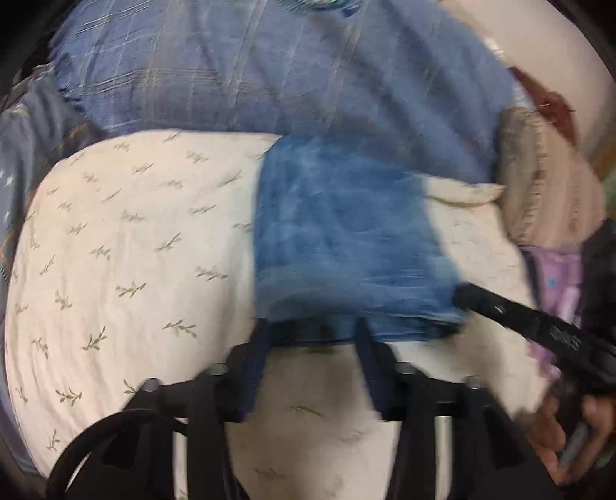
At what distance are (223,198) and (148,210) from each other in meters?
0.093

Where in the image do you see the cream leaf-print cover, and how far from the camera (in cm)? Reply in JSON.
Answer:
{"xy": [135, 237], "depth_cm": 19.9}

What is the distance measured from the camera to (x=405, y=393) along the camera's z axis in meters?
0.067

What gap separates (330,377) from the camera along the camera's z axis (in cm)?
19.3

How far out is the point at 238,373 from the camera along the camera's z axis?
0.078m

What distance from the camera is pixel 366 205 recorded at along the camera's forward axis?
244 millimetres

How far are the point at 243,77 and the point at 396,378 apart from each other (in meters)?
0.449

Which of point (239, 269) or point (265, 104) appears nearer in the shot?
point (239, 269)

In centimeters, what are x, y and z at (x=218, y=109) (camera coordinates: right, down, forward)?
(-16.1, -26.2, 34.1)

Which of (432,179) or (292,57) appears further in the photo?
(432,179)

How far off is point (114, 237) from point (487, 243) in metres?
0.664

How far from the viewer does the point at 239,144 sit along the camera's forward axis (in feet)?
1.058

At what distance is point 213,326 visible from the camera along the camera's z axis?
0.613 feet

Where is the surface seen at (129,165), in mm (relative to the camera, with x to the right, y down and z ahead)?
(-246, -126, 237)

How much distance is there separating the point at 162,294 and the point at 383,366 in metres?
0.191

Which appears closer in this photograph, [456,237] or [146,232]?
[146,232]

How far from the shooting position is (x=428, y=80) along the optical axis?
340 millimetres

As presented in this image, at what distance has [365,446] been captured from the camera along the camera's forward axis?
0.158 metres
